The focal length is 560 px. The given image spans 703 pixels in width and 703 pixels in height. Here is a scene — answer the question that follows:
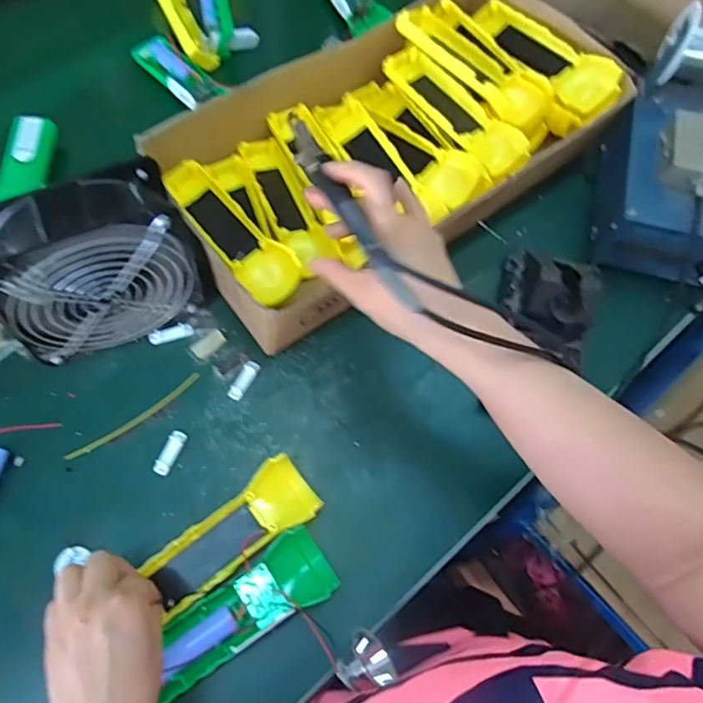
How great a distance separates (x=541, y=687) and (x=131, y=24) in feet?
3.956

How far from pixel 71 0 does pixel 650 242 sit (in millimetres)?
1037

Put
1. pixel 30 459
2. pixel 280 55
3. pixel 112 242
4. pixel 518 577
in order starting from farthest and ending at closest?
pixel 280 55
pixel 518 577
pixel 30 459
pixel 112 242

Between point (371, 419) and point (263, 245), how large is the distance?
0.174 m

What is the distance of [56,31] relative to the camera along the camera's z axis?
3.179 ft

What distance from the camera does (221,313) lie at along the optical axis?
0.500 m

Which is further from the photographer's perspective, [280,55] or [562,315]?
[280,55]

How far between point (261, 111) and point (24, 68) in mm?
697

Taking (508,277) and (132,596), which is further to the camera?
(508,277)

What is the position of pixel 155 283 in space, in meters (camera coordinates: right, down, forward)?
(-0.156, -0.053, 0.425)

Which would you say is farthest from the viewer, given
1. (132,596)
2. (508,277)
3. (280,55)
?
(280,55)

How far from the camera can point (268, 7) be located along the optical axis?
3.504ft

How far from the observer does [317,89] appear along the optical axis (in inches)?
22.87

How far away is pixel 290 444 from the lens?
461 mm

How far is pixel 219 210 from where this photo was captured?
0.501 m

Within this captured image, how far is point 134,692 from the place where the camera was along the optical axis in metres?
0.302

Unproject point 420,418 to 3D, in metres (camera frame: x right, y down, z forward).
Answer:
(0.057, 0.058, 0.486)

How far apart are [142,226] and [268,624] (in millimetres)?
290

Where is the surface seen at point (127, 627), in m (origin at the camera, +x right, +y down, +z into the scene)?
(-0.134, 0.164, 0.315)

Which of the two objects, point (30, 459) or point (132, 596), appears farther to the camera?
point (30, 459)

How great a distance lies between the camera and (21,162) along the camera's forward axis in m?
0.535

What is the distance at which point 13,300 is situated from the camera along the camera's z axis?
1.231ft

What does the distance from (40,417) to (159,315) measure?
0.133m
